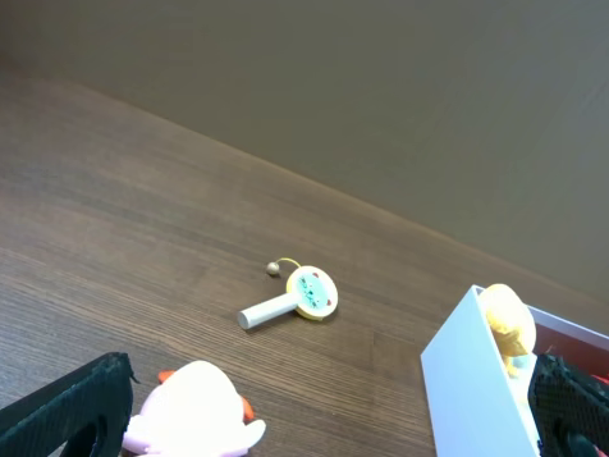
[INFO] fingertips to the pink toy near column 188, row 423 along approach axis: 7.2 cm
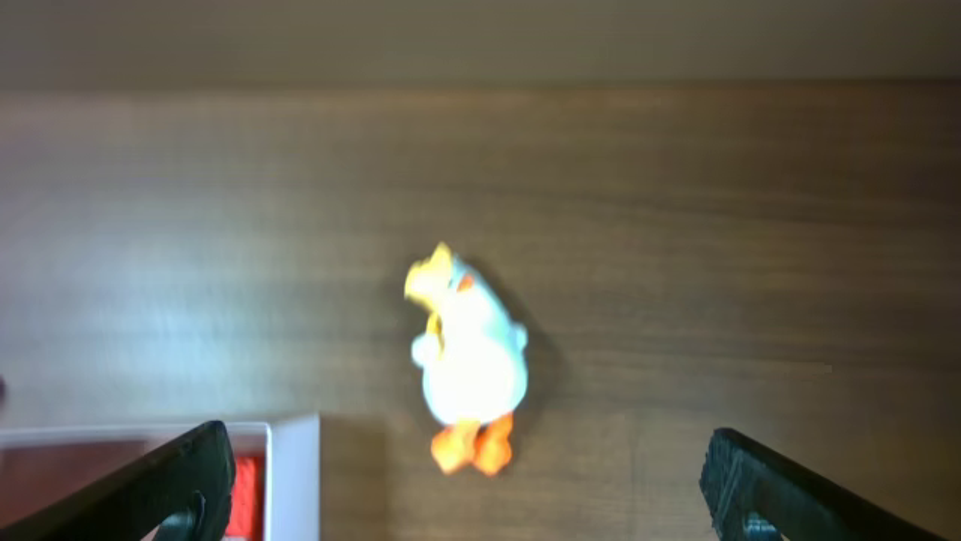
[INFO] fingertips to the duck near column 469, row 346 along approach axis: 21.3 cm
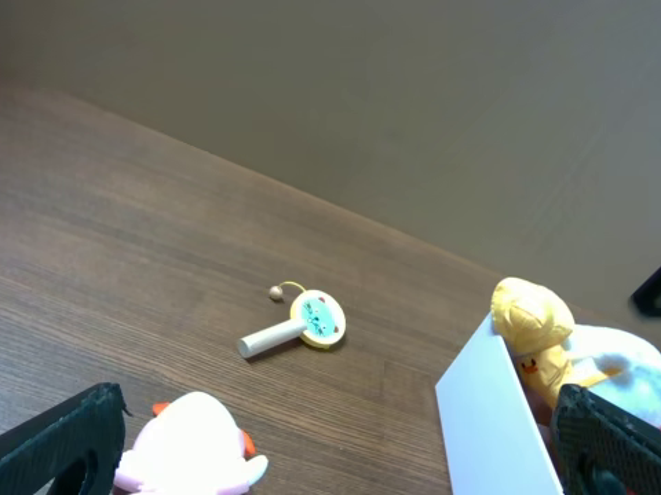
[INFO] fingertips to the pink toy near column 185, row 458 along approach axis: 7.2 cm
